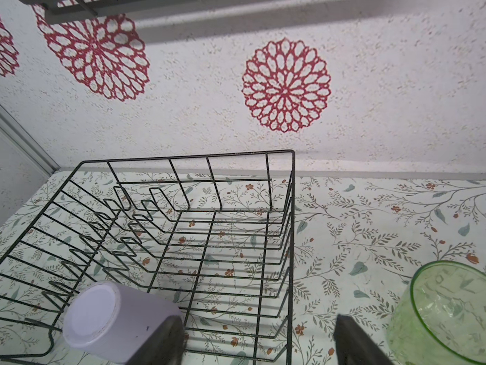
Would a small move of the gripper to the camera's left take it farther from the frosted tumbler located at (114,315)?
no
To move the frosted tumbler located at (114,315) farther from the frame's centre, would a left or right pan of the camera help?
right
